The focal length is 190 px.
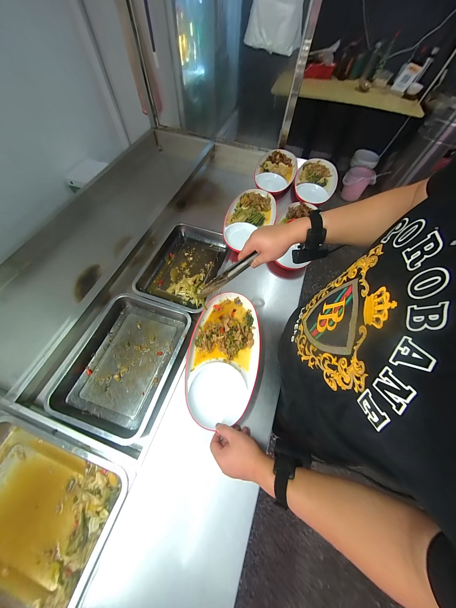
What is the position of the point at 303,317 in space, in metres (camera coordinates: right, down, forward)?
(0.138, 0.025, 0.352)

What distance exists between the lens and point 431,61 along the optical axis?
1569mm

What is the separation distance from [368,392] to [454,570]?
0.469 ft

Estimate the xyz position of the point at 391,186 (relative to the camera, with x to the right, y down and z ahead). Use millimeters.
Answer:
(1626, -1175, 1938)

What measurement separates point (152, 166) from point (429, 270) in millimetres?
1286

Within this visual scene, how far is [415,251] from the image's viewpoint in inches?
7.35

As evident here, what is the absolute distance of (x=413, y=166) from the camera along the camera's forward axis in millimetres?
1800

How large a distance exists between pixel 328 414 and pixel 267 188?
2.953ft

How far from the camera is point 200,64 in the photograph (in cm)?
168.5

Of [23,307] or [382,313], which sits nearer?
[382,313]

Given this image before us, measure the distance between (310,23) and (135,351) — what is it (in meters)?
1.32

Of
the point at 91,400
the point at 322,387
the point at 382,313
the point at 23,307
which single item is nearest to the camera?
the point at 382,313

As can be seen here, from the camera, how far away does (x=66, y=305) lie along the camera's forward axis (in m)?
0.74

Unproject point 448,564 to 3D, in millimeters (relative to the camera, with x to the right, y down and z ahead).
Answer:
(187, 220, 165)

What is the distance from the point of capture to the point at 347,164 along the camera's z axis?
7.019 ft

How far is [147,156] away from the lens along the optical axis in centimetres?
102.8

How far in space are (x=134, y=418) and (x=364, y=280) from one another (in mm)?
580

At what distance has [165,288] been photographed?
68.3 centimetres

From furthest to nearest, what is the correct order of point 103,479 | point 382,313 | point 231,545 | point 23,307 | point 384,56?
point 384,56 > point 23,307 > point 103,479 > point 231,545 > point 382,313

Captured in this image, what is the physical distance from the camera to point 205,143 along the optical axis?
1.05 metres

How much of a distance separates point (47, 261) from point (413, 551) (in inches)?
45.33

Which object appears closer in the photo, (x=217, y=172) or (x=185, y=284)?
(x=185, y=284)
